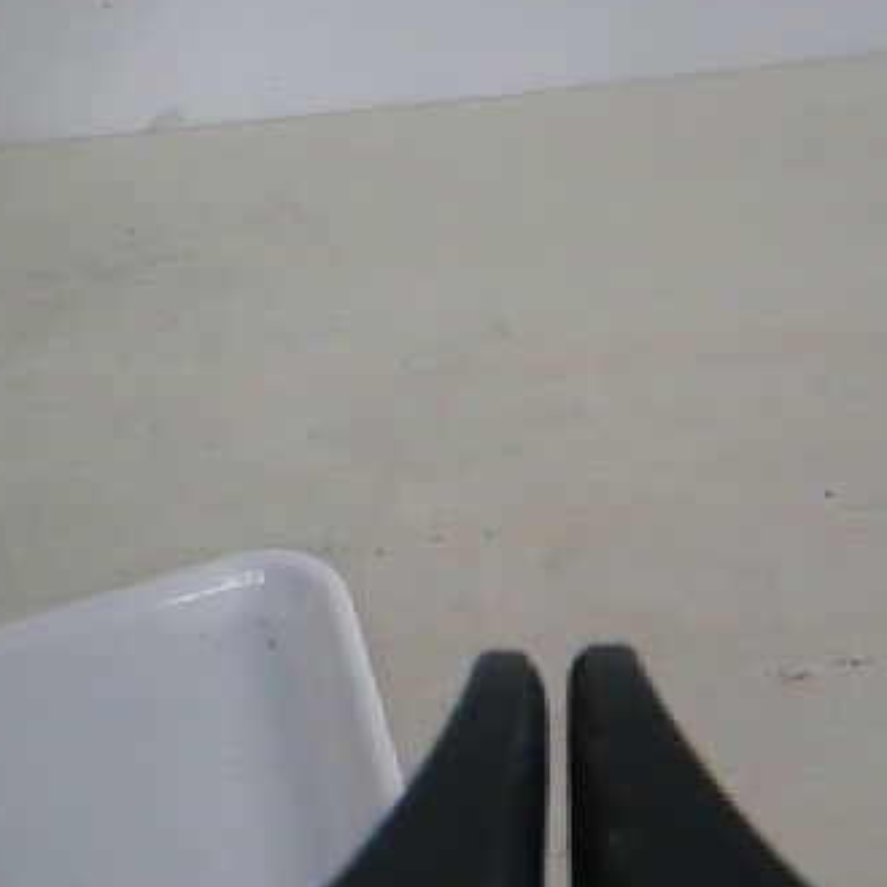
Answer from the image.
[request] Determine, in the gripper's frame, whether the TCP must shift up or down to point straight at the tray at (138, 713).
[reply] down
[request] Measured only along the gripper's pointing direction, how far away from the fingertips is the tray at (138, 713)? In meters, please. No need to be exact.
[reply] 0.21 m
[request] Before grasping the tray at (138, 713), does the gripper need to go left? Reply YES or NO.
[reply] YES
